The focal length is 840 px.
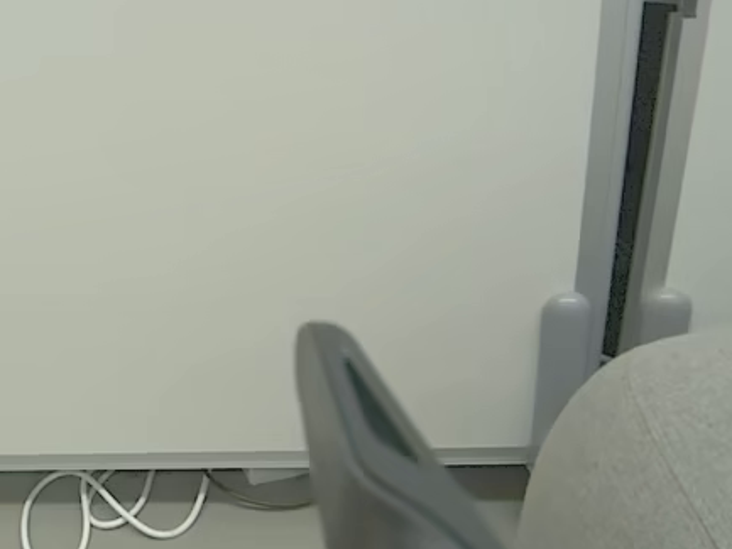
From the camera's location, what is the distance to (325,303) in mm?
764

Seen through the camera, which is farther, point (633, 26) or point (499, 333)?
point (499, 333)

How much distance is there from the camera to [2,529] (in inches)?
32.03

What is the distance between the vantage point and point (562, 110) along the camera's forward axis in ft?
2.347

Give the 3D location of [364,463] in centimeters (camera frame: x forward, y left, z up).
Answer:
(8.3, 0.0, -1.9)

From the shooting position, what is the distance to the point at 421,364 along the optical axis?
803 mm

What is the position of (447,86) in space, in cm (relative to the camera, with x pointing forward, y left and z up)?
(69.7, -5.9, 14.8)

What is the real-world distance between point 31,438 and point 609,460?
58.3 centimetres

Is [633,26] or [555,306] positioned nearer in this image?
[633,26]

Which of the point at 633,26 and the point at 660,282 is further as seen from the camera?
the point at 660,282

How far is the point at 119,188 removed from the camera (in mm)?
701

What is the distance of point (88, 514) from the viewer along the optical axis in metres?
0.836

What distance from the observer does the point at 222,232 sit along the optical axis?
0.727m

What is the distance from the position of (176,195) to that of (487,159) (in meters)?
0.258

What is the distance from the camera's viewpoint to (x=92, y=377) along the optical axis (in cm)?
77.8

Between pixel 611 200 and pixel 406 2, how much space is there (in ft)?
0.785

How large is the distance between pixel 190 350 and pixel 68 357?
0.121 meters

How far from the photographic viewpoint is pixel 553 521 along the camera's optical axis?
482 mm

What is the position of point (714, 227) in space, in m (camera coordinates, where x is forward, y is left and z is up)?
(0.771, -0.276, 0.038)

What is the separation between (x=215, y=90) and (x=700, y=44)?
365mm

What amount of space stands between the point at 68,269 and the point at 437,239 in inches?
12.94
